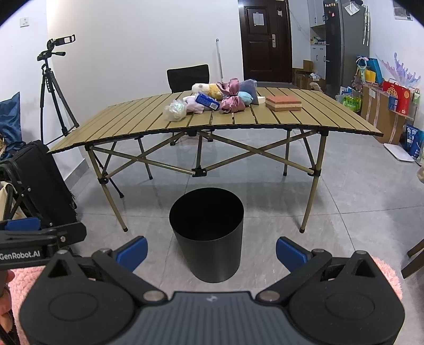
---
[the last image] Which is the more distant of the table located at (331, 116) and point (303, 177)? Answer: point (303, 177)
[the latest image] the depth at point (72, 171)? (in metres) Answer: 1.271
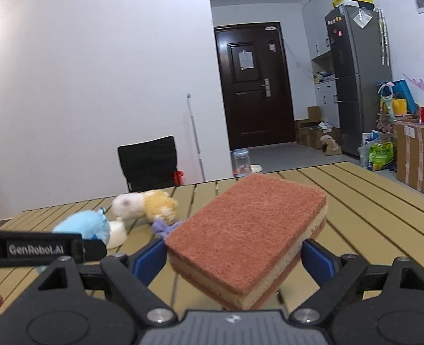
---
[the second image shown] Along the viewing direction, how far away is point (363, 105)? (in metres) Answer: 2.259
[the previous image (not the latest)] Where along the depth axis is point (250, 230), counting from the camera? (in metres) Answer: 0.837
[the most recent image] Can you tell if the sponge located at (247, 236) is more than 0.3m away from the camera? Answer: No.
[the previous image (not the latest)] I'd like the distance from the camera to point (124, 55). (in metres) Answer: 1.688
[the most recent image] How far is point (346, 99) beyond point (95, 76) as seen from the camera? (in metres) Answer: 0.769
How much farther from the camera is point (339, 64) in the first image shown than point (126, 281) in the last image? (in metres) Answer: 1.859
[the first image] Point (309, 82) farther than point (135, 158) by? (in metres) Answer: 2.348
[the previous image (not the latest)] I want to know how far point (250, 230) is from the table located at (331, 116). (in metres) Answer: 0.564
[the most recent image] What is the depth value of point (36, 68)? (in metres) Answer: 1.737
